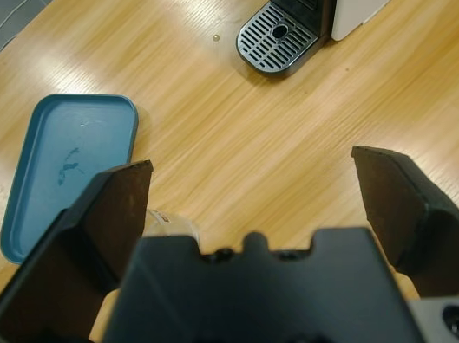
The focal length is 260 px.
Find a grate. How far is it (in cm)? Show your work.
Position in the image: (273, 41)
Edges: (250, 63), (293, 19)
Apparent size = √((293 − 250)² + (63 − 19)²) = 62 px
Actual size ≈ 7.4 cm
Distance from the camera = focal length × actual size ÷ apparent size = 260 × 7.4 ÷ 62 = 31.0 cm
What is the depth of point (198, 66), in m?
0.350
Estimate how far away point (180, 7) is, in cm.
37.2
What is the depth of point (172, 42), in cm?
36.4
